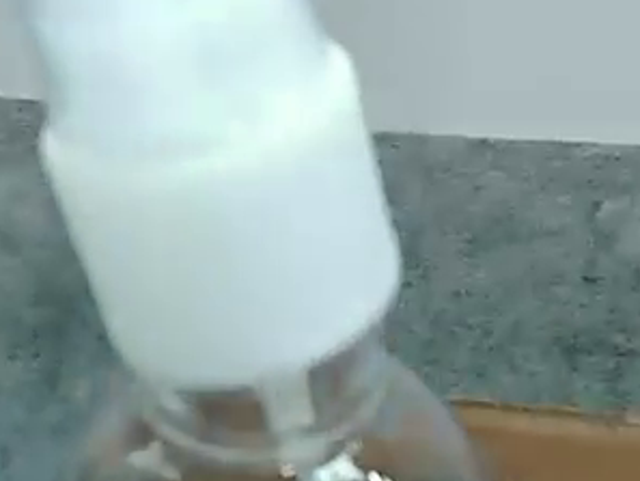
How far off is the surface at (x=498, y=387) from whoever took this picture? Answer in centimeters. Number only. 20.3
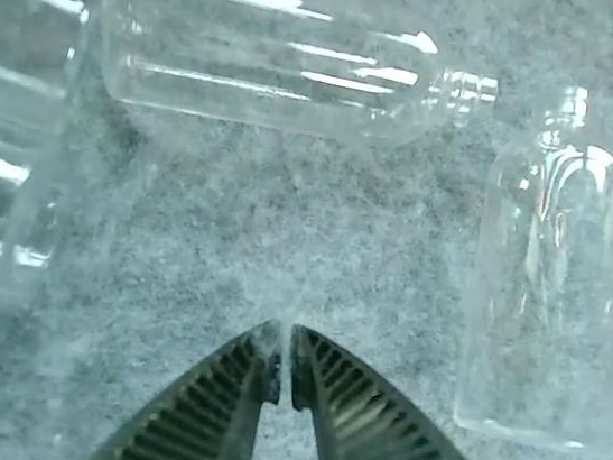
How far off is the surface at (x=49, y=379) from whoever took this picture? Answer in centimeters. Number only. 12.9
